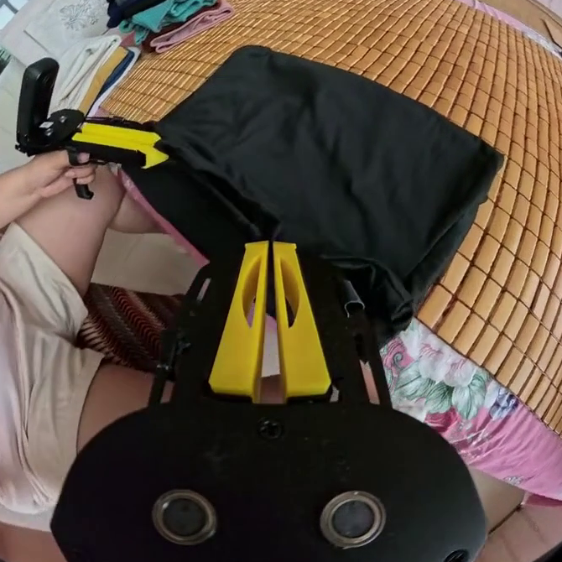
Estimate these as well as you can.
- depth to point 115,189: 43.4 centimeters.
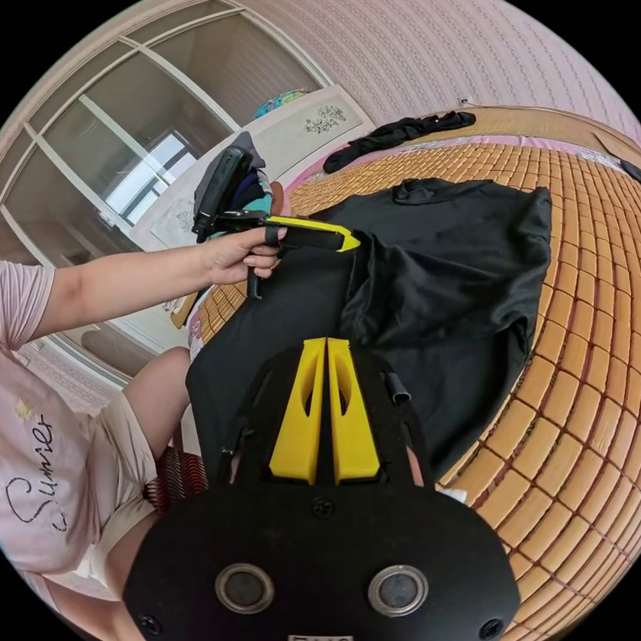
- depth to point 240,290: 57.7 centimeters.
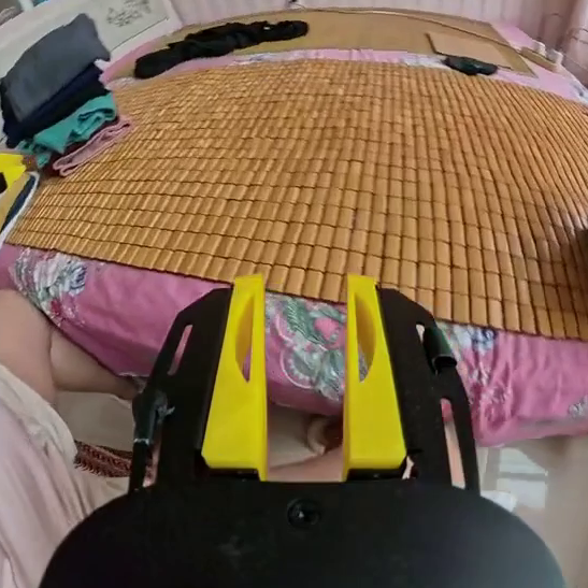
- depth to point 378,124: 61.1 centimeters.
